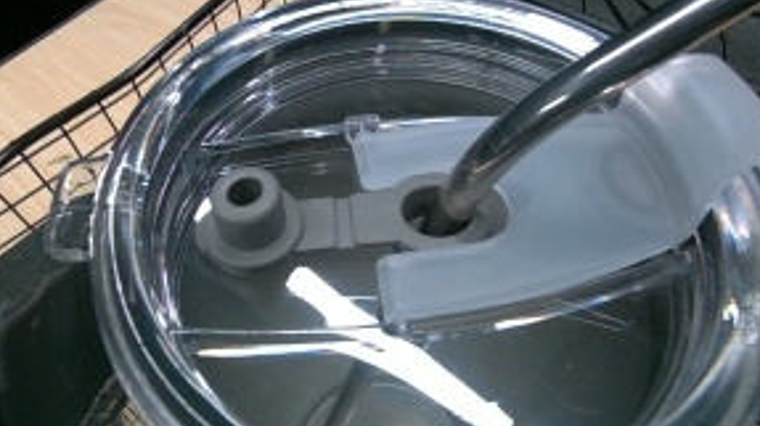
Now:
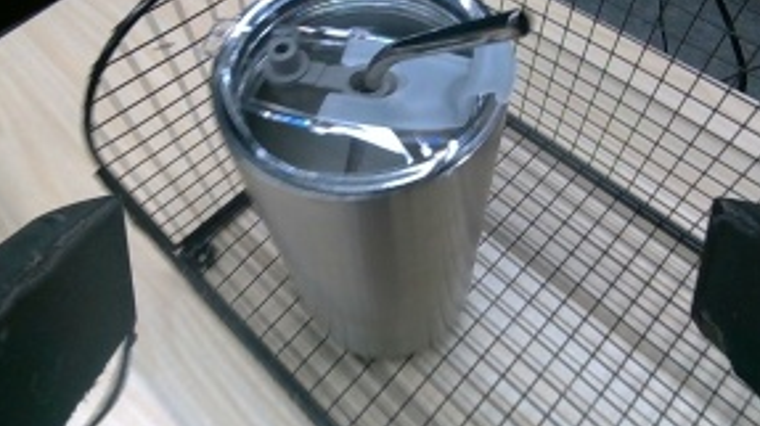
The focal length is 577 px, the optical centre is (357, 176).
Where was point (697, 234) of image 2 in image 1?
hidden
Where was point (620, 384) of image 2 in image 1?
out of view
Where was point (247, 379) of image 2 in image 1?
out of view
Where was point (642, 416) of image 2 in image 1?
out of view
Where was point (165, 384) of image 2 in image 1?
out of view
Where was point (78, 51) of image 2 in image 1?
out of view
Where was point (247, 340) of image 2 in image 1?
out of view
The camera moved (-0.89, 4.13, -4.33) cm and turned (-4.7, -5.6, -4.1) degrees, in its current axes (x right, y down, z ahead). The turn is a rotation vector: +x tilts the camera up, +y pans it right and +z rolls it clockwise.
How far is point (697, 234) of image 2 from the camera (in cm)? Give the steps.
Same point in image 1: hidden, so can't triangulate
Depth by eye ≈ 30.9 cm
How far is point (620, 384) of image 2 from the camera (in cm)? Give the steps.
Same point in image 1: out of view, so can't triangulate
Depth by eye ≈ 27.5 cm
